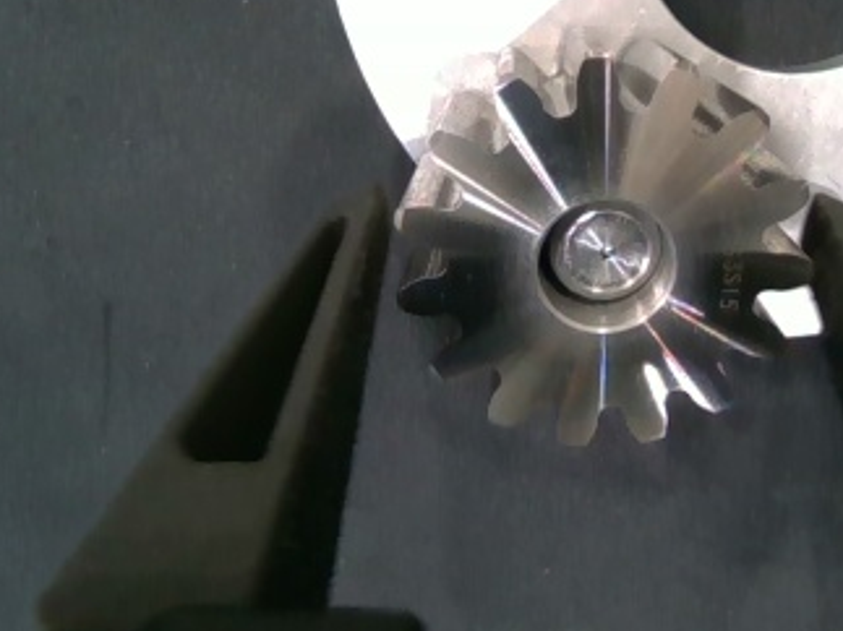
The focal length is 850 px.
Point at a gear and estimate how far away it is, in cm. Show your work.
Pixel: (604, 199)
Edge pixels: (424, 250), (792, 237)
Span in pixels = sqrt((792 - 424)^2 + (250 - 237)^2) = 368 px
Physical span ≈ 4.8 cm
Distance from the camera = focal length * physical span / span in pixels = 850 * 4.8 / 368 = 11.1 cm
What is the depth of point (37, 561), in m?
0.162
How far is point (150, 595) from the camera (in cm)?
6.7
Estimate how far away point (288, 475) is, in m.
0.076
